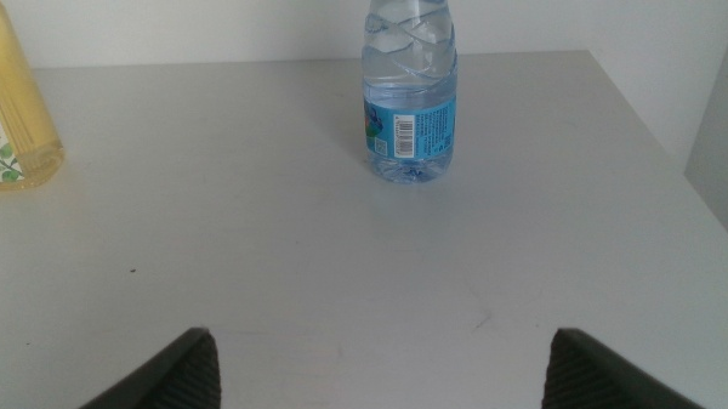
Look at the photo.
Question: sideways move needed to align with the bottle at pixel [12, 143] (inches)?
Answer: 10.3 inches left

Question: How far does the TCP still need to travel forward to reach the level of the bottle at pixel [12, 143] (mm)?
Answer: 300 millimeters

